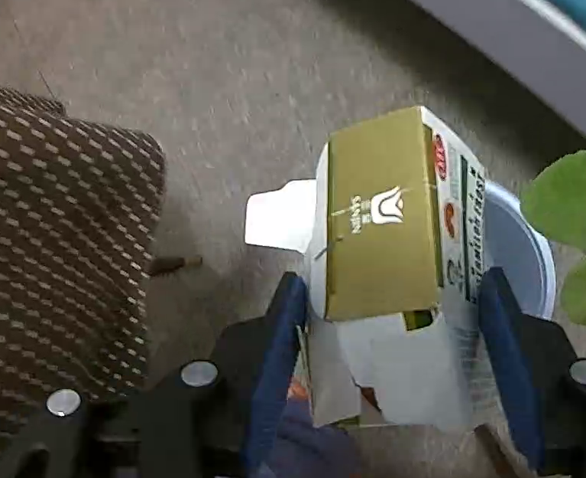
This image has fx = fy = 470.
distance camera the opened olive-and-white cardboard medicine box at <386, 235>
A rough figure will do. 10 centimetres
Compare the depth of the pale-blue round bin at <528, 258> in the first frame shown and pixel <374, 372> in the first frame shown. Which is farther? The pale-blue round bin at <528, 258> in the first frame shown
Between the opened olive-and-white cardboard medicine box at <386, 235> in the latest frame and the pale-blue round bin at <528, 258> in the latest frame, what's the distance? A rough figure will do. 47 centimetres
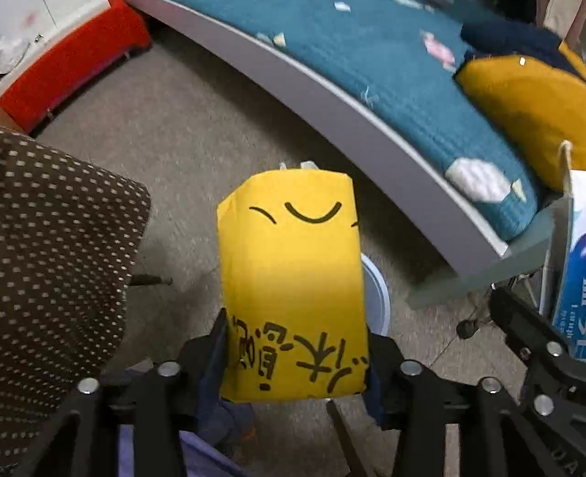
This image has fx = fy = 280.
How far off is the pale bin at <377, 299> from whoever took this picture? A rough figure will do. 48 centimetres
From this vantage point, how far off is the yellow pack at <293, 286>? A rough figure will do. 9 centimetres
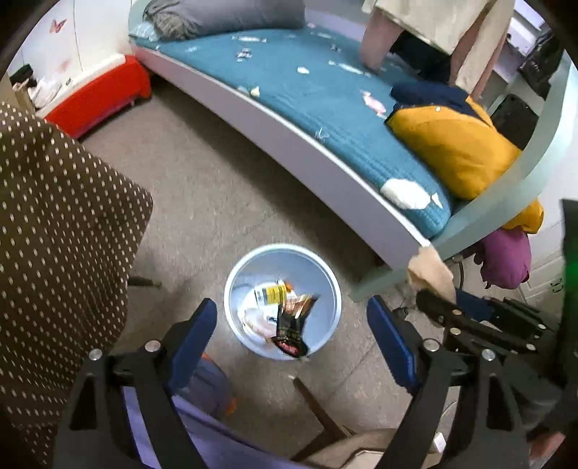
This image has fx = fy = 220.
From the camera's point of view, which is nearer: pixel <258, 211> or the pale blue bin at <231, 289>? The pale blue bin at <231, 289>
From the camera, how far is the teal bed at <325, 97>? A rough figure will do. 49 centimetres
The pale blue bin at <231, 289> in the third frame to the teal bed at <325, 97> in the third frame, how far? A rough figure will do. 52 centimetres
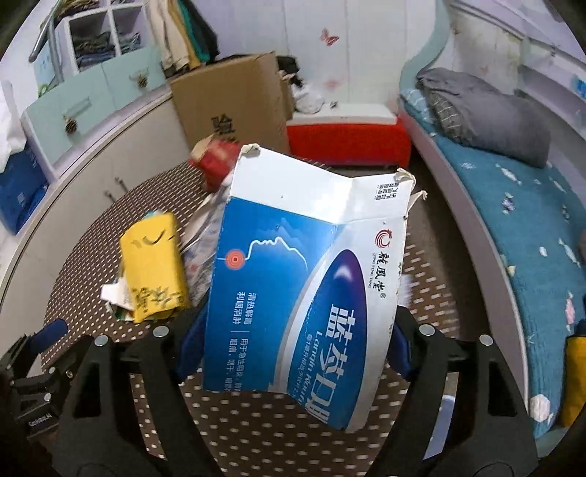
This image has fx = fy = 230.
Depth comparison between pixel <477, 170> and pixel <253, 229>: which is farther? Pixel <477, 170>
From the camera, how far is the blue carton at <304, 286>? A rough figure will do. 10 centimetres
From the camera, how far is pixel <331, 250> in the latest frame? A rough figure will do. 10 centimetres
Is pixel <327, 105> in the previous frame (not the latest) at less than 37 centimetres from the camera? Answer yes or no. No
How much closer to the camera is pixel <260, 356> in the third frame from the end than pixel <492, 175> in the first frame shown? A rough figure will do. 64 centimetres
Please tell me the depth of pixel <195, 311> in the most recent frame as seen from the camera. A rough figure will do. 9 centimetres
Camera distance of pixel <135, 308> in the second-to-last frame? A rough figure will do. 58 centimetres
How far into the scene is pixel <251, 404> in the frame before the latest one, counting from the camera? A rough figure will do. 54 centimetres
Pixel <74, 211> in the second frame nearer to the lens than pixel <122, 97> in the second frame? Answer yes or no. Yes
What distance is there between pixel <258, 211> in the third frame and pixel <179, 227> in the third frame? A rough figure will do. 29 centimetres
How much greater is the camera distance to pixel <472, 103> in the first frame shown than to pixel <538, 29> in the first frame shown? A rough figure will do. 37 centimetres
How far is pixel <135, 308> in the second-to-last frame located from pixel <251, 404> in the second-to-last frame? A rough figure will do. 48 centimetres
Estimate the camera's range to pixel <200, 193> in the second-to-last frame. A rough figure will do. 79 centimetres
